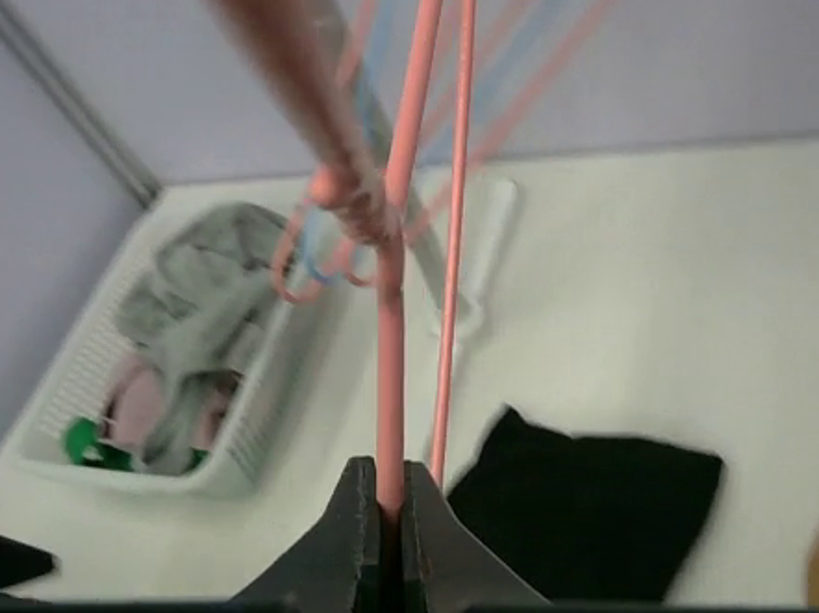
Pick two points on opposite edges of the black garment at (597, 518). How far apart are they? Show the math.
Real size ≈ 19.0 cm
Edges: (456, 487), (693, 540)
Size in pixels = √((693 − 456)² + (540 − 487)²) = 243 px
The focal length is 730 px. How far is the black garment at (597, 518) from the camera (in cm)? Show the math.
Distance = focal length × real size ÷ size in pixels = 730 × 19.0 ÷ 243 = 57.1 cm
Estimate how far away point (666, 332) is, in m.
0.632
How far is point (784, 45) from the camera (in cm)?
62.9
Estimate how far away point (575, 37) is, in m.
0.681
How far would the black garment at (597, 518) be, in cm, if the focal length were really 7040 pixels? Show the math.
Distance = focal length × real size ÷ size in pixels = 7040 × 19.0 ÷ 243 = 550.5 cm
